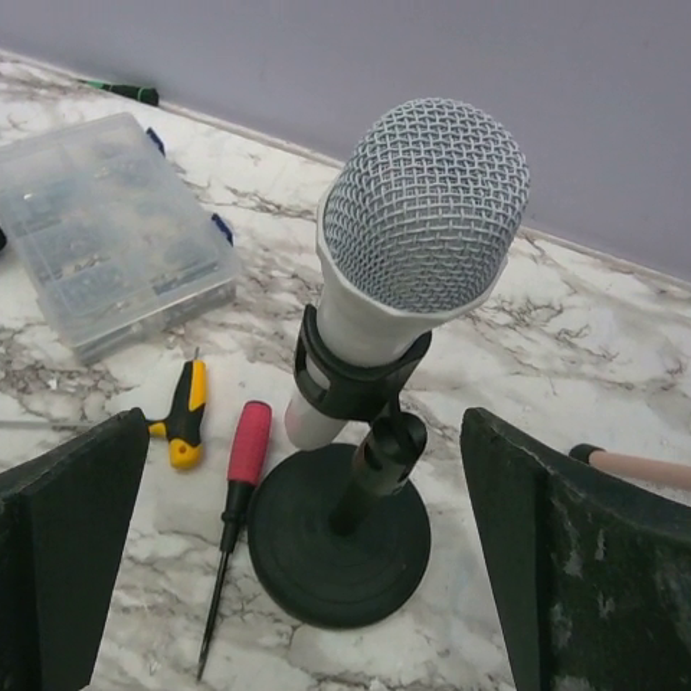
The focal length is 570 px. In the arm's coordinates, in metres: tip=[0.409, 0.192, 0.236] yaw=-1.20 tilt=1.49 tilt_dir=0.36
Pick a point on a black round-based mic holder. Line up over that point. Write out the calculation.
Black round-based mic holder: at (336, 582)
Spot straight below the gripper: (274, 599)
Error right in the image ≈ 0.034 m
Error up in the image ≈ 0.008 m
Image right, in the arm's axes = (cos(yaw), sin(yaw)) = (cos(-1.20), sin(-1.20)) = (0.362, -0.932)
Image up, in the arm's axes = (-sin(yaw), cos(yaw)) = (0.932, 0.362)
Move = error right × image right + error up × image up = 0.034 × (0.362, -0.932) + 0.008 × (0.932, 0.362) = (0.020, -0.029) m
Goal = tip + move = (0.409, 0.192) + (0.020, -0.029) = (0.429, 0.163) m
Distance to move = √(0.020² + (-0.029)²) = 0.035 m
Lined up before the move (within 0.02 m)? 0.035 ≥ 0.02, so no
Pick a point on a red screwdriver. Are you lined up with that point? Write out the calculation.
Red screwdriver: at (252, 432)
Spot straight below the gripper: (274, 599)
Error right in the image ≈ -0.018 m
Error up in the image ≈ 0.096 m
Image right, in the arm's axes = (cos(yaw), sin(yaw)) = (cos(-1.20), sin(-1.20)) = (0.362, -0.932)
Image up, in the arm's axes = (-sin(yaw), cos(yaw)) = (0.932, 0.362)
Move = error right × image right + error up × image up = -0.018 × (0.362, -0.932) + 0.096 × (0.932, 0.362) = (0.083, 0.052) m
Goal = tip + move = (0.409, 0.192) + (0.083, 0.052) = (0.492, 0.244) m
Distance to move = √(0.083² + 0.052²) = 0.098 m
Lined up (within 0.02 m)? 0.098 ≥ 0.02, so no
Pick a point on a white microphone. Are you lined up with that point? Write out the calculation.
White microphone: at (422, 209)
Spot straight below the gripper: (274, 599)
Error right in the image ≈ 0.021 m
Error up in the image ≈ 0.021 m
Image right, in the arm's axes = (cos(yaw), sin(yaw)) = (cos(-1.20), sin(-1.20)) = (0.362, -0.932)
Image up, in the arm's axes = (-sin(yaw), cos(yaw)) = (0.932, 0.362)
Move = error right × image right + error up × image up = 0.021 × (0.362, -0.932) + 0.021 × (0.932, 0.362) = (0.027, -0.012) m
Goal = tip + move = (0.409, 0.192) + (0.027, -0.012) = (0.436, 0.180) m
Distance to move = √(0.027² + (-0.012)²) = 0.030 m
Lined up (within 0.02 m)? 0.030 ≥ 0.02, so no
